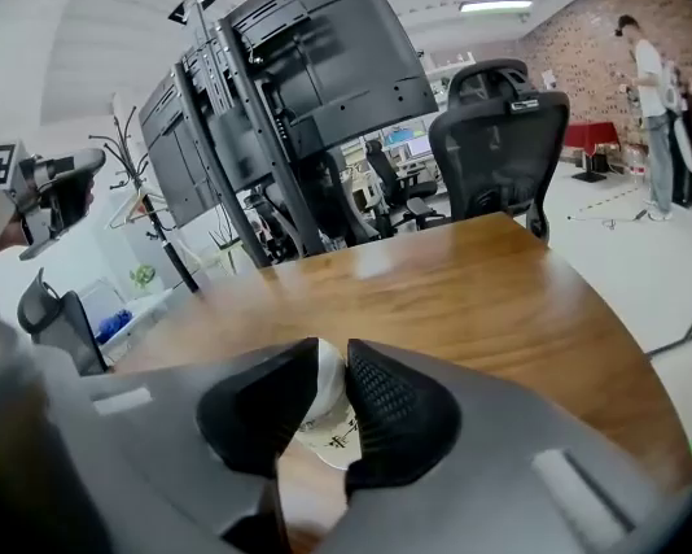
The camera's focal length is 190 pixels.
**Question:** Compute the depth of the dark monitor rack seen at (298, 81) in camera coordinates. Not visible? Then just say "none".
**Answer:** 36.7 cm

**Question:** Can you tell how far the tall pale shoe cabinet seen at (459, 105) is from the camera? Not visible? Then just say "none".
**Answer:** none

**Question:** Where in the image can you see a black office chair? Not visible? Then just say "none".
**Answer:** (500, 144)

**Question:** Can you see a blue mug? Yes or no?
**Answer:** No

